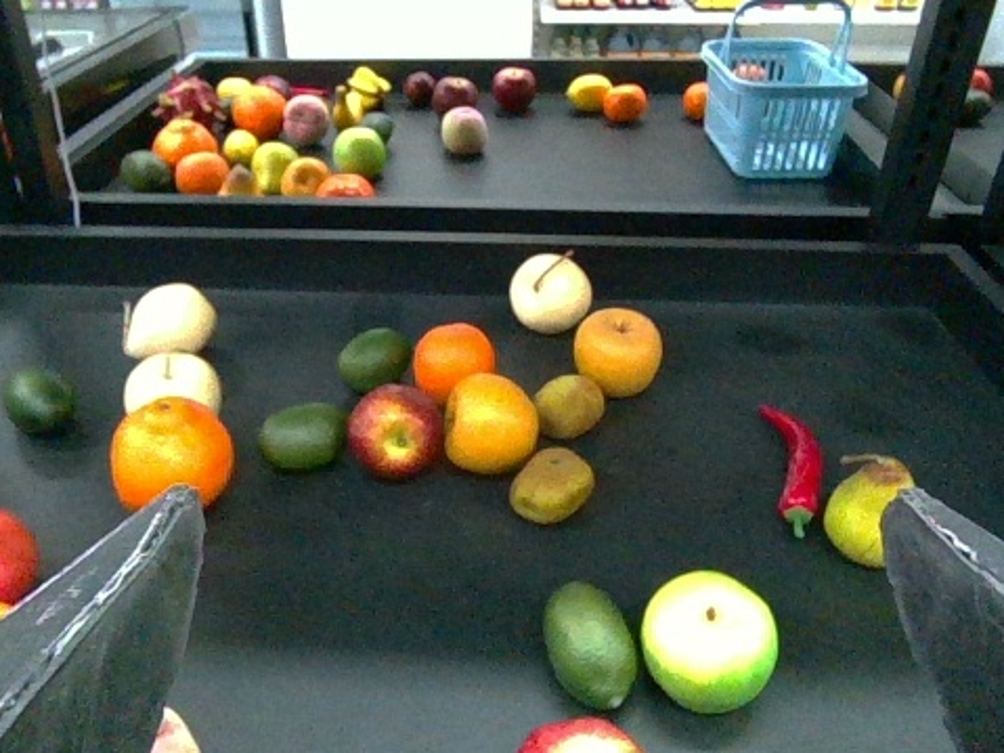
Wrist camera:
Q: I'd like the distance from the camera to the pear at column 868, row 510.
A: 61.2 cm.
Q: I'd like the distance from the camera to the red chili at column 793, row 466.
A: 69.8 cm.
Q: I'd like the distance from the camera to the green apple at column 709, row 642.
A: 50.7 cm.
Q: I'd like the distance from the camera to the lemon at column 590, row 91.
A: 172.2 cm.
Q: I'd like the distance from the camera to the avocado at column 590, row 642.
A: 52.4 cm.
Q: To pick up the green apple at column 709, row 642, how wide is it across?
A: 8.4 cm.
